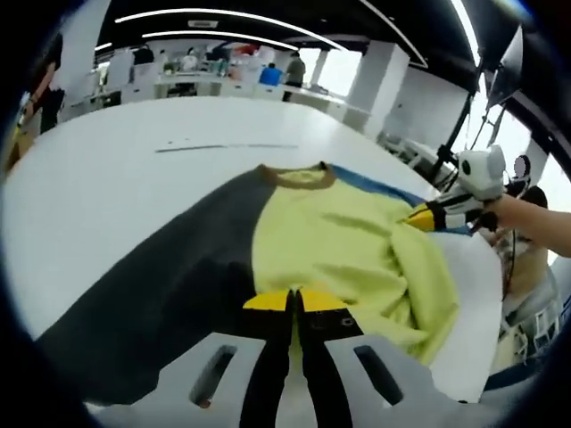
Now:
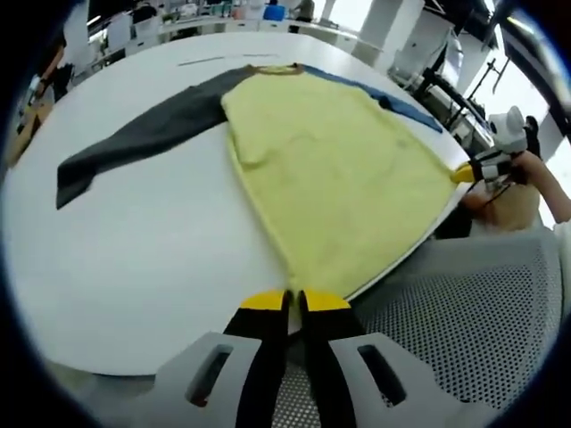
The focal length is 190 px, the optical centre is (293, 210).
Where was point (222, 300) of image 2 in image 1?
out of view
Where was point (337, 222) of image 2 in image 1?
out of view
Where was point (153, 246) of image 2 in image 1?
out of view
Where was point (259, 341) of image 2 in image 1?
on the gripper
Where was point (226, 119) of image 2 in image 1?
hidden
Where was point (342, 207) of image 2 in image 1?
out of view
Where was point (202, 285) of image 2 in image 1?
out of view
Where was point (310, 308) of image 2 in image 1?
on the gripper
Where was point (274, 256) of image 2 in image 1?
out of view
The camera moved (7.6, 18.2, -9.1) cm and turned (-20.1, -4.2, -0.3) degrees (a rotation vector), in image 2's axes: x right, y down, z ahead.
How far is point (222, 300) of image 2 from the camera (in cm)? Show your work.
In image 1: out of view, so can't triangulate
Depth by eye ~ 11.7 cm
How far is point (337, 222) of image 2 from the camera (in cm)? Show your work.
In image 1: out of view, so can't triangulate
Depth by eye ~ 16.8 cm
